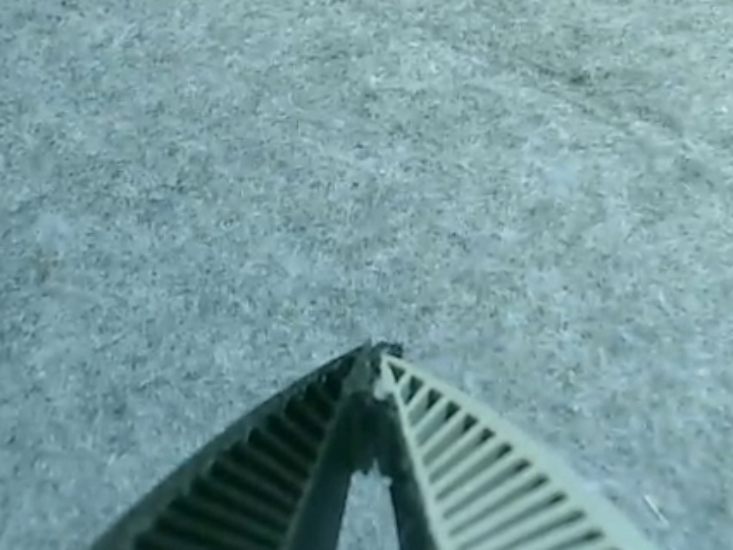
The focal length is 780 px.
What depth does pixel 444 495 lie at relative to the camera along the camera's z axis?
97 millimetres

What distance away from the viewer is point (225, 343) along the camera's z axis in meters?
0.20

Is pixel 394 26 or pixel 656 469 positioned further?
pixel 394 26

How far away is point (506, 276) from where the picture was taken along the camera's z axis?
19.5 centimetres

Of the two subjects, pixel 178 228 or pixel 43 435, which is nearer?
pixel 43 435

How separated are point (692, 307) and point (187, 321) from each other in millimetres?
126

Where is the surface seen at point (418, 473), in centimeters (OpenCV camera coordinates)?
(0.7, 2.6, 10.2)

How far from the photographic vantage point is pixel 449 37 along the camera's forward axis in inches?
9.26

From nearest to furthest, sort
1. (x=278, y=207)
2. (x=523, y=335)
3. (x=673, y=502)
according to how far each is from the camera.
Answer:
(x=673, y=502) → (x=523, y=335) → (x=278, y=207)

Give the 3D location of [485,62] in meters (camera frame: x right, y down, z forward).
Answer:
(0.035, -0.063, 0.228)

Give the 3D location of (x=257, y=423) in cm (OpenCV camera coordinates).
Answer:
(-1.5, 2.1, 11.2)

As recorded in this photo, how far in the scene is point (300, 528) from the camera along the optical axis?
3.74 inches

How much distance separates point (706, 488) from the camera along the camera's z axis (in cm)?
16.4

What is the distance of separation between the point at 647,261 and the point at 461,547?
123 mm

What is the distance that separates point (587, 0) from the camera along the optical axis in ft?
0.76

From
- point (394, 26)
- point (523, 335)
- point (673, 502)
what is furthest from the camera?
point (394, 26)

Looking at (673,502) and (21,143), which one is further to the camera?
(21,143)

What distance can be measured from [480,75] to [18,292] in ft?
0.47

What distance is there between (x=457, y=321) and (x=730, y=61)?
0.11m

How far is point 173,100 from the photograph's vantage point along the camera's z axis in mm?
241

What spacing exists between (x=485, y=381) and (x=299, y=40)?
12.7cm

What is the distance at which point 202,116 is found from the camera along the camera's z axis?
23.6 centimetres

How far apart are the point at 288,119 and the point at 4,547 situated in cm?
13.1
